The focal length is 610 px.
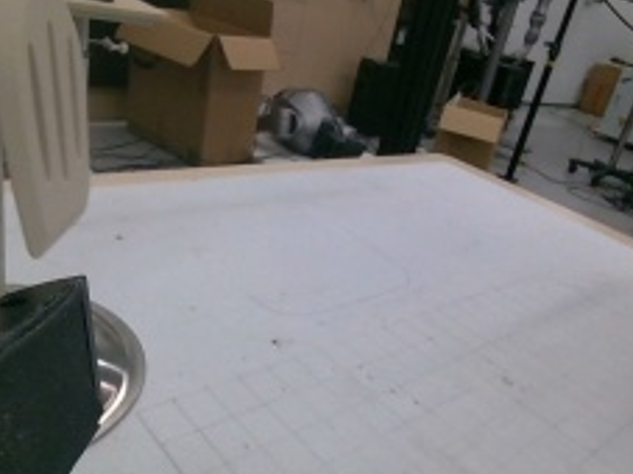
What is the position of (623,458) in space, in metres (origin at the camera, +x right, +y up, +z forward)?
(0.172, -0.124, 0.329)

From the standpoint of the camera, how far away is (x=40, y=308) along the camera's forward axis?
0.245 feet

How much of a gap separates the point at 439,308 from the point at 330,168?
298 mm

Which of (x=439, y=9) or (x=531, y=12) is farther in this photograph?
(x=531, y=12)

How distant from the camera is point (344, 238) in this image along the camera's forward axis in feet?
1.747

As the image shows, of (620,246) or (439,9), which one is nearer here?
(620,246)

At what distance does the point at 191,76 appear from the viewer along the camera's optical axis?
2363 millimetres

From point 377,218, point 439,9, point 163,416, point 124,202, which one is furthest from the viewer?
point 439,9

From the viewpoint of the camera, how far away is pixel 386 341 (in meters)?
0.389

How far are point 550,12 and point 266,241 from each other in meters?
3.847

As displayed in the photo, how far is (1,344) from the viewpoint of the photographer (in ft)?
0.214

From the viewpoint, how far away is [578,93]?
472.2 centimetres

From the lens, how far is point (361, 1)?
135.82 inches

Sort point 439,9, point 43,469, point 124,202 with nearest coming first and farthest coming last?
point 43,469, point 124,202, point 439,9

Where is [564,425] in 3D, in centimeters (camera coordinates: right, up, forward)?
(14.5, -11.0, 34.6)

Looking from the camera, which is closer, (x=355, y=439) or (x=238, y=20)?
(x=355, y=439)

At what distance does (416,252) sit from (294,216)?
0.115 m

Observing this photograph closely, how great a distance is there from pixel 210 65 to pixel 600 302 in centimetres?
200.6

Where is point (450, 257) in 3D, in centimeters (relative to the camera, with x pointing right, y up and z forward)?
(12.0, -1.9, 54.1)

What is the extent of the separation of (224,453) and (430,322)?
0.658ft

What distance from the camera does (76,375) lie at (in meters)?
0.081

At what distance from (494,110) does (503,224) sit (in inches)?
101.53

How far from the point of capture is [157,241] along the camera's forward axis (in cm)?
45.1
